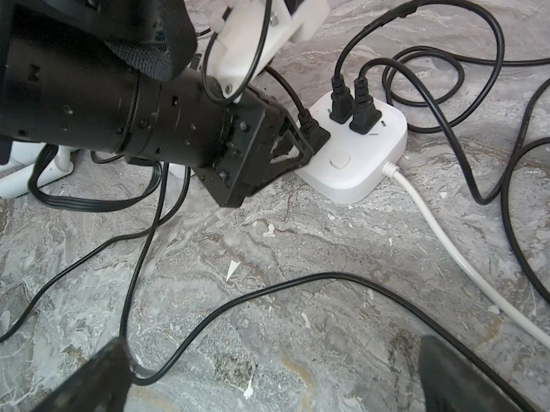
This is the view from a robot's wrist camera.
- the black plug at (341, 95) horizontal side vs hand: right
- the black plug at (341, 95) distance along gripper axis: 22 centimeters
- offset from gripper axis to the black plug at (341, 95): right: 6 centimeters, up: 4 centimeters
